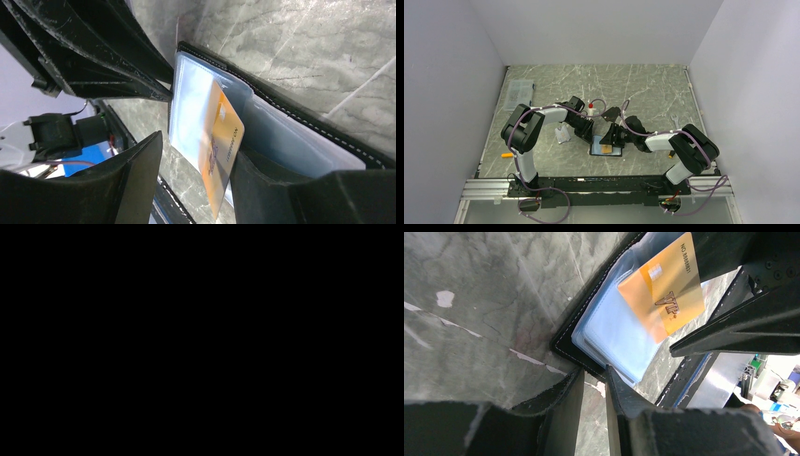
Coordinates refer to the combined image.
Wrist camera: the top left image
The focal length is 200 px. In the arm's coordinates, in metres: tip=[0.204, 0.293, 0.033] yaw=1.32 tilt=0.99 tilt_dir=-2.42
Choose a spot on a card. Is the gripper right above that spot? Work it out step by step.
Card: pixel (224, 140)
Spot straight below the gripper: (205, 132)
Offset right in the image ~ 0.030 m
Offset up in the image ~ 0.010 m (as if seen from straight overhead; perspective puts the point's pixel below the landing spot)
Image right, in the arm's axes = (cos(yaw), sin(yaw)) = (cos(1.32), sin(1.32)) = (0.248, 0.969)
Image up, in the arm's axes = (-sin(yaw), cos(yaw)) = (-0.969, 0.248)
Move = offset right * image right + offset up * image up = 0.030 * (0.248, 0.969) + 0.010 * (-0.969, 0.248) = (-0.002, 0.032) m
Goal = tip + move = (0.204, 0.293) + (-0.002, 0.032) = (0.202, 0.325) m
Length of the move = sqrt((-0.002)**2 + 0.032**2) = 0.032 m
Lined up (within 0.02 m)? 0.032 >= 0.02, so no
